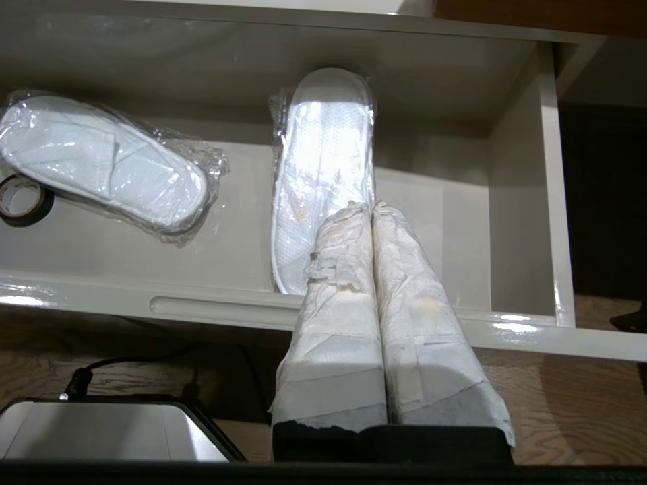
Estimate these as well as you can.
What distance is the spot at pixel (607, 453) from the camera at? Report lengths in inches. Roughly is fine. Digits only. 29
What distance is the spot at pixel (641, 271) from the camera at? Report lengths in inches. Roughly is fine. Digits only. 33
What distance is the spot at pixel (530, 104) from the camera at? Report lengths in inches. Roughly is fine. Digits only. 14
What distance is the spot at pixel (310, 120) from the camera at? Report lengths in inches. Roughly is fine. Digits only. 17
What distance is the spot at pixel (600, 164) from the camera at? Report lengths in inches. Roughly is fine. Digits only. 35
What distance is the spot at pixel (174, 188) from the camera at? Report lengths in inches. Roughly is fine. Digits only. 19
